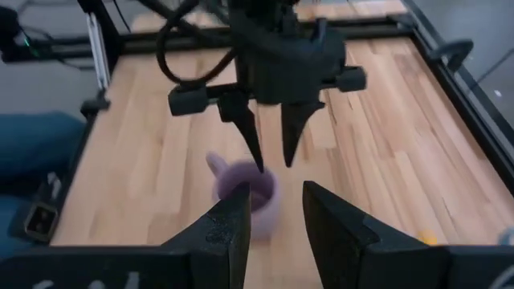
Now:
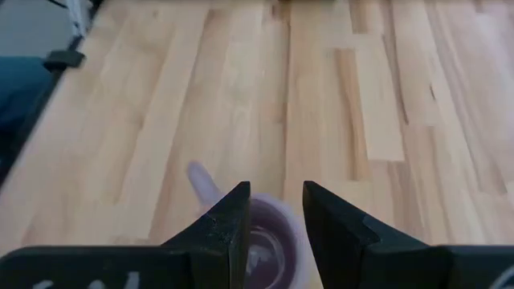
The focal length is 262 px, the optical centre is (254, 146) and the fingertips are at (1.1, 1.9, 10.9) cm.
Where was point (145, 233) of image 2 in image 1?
[177, 209]
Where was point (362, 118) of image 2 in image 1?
[308, 123]
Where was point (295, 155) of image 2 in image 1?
[269, 150]
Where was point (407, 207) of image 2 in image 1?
[340, 175]
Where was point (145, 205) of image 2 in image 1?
[174, 192]
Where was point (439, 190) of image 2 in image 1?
[358, 163]
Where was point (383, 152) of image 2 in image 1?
[323, 143]
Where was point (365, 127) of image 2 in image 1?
[311, 128]
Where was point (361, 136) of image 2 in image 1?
[309, 134]
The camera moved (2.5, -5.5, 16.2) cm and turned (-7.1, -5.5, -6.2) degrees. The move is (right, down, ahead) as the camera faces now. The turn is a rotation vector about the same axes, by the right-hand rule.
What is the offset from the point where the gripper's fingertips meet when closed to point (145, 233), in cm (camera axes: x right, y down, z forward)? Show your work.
Same point in image 1: (177, 209)
Lens distortion: small
Without the rotation = (177, 209) rotated by (7.1, 5.5, 6.2) degrees = (201, 168)
Shift in y = 168 - 233 = -65 px
Pixels from centre = 168 - 146 = 22 px
Depth = (focal length × move down - pixels from centre × move ahead) / shift = (262 × (-5.5) - 22 × 16.2) / (-65) = (-1441 - 356.4) / (-65) = -1797.4 / (-65) = 27.7 cm
Right of the camera = (x - centre x) × depth / focal length = (145 - 254) × 27.7 / 262 = -11.5 cm
Down from the camera = (y - centre y) × depth / focal length = (233 - 146) × 27.7 / 262 = 9.2 cm
From the fingertips = (right, down, depth) - fingertips = (-11.5, 9.2, 27.7) - (1.1, 1.9, 10.9) = (-12.6, 7.3, 16.8) cm
Between the fingers? no
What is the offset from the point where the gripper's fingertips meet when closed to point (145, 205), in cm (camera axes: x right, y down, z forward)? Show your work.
Same point in image 1: (174, 192)
Lens distortion: small
Without the rotation = (174, 192) rotated by (7.1, 5.5, 6.2) degrees = (199, 151)
Shift in x = 199 - 145 = 54 px
Pixels from centre = 199 - 254 = -55 px
Depth = (focal length × move right - pixels from centre × move ahead) / shift = (262 × 2.5 - (-55) × 16.2) / 54 = (655 - (-891)) / 54 = 1546 / 54 = 28.6 cm
Right of the camera = (x - centre x) × depth / focal length = (145 - 254) × 28.6 / 262 = -11.9 cm
Down from the camera = (y - centre y) × depth / focal length = (205 - 146) × 28.6 / 262 = 6.4 cm
From the fingertips = (right, down, depth) - fingertips = (-11.9, 6.4, 28.6) - (1.1, 1.9, 10.9) = (-13.0, 4.5, 17.7) cm
Between the fingers? no
